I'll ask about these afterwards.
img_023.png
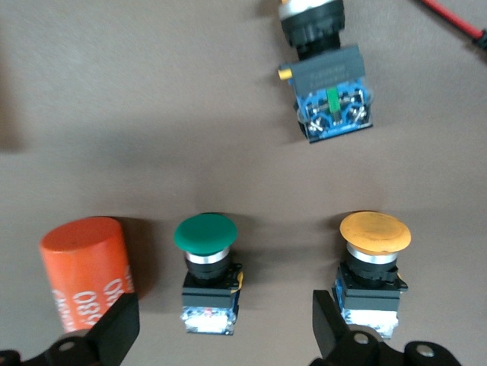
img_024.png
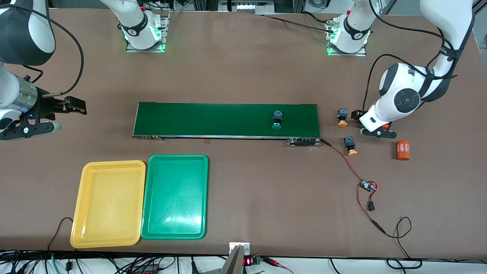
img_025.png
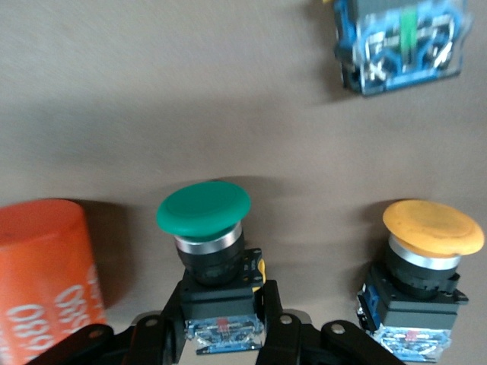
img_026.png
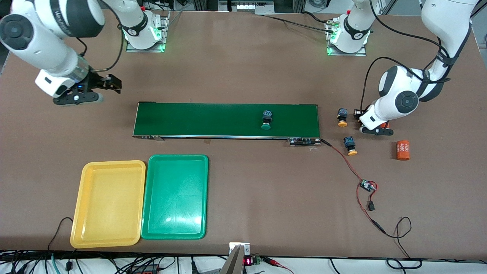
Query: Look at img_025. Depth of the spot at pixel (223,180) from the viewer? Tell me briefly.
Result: Around 0.145 metres.
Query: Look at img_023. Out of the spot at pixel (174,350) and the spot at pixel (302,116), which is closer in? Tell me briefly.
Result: The spot at pixel (302,116) is the nearer one.
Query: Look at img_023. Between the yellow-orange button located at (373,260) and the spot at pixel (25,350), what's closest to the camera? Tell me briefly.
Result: Looks like the yellow-orange button located at (373,260).
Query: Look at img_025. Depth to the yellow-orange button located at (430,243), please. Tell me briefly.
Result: About 0.118 metres from the camera.
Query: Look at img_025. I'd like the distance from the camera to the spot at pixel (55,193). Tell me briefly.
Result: 0.150 metres, roughly.
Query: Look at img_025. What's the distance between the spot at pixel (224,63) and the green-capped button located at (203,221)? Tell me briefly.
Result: 0.067 metres
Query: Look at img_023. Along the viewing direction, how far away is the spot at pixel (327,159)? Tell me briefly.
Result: Somewhere near 0.180 metres.
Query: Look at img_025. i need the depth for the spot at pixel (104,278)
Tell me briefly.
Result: It's 0.170 metres away.
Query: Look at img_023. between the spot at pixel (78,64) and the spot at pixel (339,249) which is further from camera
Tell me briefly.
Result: I'd go with the spot at pixel (339,249).
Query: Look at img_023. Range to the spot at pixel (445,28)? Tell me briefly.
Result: I'd estimate 0.151 metres.
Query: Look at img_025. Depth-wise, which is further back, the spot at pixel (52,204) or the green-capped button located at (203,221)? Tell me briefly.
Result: the spot at pixel (52,204)
